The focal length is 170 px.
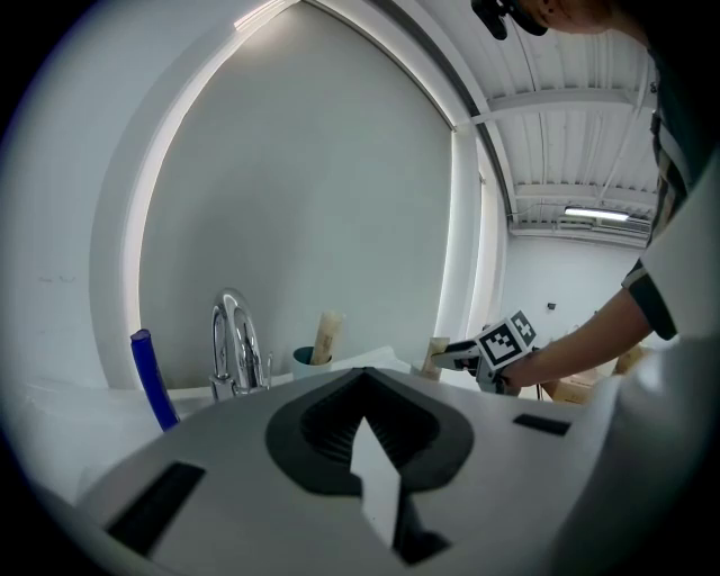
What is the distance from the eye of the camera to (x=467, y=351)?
27.0 centimetres

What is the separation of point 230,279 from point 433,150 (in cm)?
131.6

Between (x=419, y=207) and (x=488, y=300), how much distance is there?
155.8 centimetres

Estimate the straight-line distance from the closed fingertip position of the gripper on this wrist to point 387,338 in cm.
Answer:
72.6

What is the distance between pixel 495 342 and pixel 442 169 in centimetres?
125.4

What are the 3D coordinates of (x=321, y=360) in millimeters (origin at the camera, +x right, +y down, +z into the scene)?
(-79, 146, 322)

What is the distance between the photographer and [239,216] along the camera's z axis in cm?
35.4

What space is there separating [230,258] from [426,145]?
120.1cm

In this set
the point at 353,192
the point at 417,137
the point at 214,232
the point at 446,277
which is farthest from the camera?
the point at 446,277

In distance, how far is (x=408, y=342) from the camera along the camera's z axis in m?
0.943

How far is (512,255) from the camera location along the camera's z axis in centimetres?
280.1

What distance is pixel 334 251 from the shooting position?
0.551 m

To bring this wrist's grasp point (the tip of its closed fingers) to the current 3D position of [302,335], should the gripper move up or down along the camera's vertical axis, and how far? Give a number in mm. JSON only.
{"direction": "down", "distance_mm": 99}

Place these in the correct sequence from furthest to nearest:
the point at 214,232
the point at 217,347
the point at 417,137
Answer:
the point at 417,137
the point at 214,232
the point at 217,347

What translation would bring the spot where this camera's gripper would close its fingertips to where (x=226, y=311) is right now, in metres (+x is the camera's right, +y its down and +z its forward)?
(-0.137, -0.031, 0.028)

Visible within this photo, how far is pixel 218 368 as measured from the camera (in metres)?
0.194

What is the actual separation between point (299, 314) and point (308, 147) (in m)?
0.525

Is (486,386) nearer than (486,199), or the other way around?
(486,386)

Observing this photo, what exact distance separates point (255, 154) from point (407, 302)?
86.0 cm

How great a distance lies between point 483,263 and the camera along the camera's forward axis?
1.730 metres

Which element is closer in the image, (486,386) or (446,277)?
(486,386)

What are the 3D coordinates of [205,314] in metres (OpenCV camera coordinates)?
(-0.383, 0.065, 0.330)

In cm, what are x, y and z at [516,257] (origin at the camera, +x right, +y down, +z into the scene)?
(323.5, -64.4, 275.2)

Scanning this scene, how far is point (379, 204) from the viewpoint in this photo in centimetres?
65.0

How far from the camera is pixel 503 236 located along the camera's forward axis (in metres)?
2.182

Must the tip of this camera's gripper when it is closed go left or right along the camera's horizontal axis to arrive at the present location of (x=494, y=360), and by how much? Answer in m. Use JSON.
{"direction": "right", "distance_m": 0.201}

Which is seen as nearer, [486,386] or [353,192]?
[486,386]
